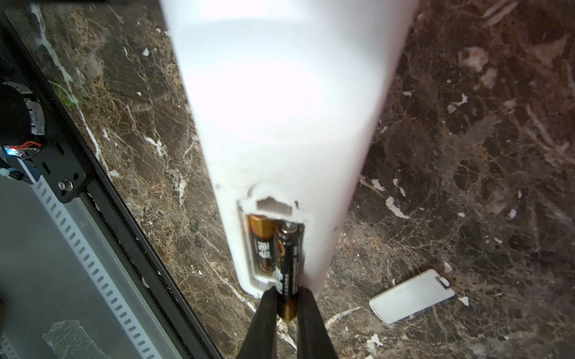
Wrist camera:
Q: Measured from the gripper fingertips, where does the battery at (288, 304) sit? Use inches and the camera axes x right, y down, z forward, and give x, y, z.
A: [0.1, -0.1, -0.3]
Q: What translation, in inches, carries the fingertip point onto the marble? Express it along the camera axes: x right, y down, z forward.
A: [5.1, -1.5, 2.0]
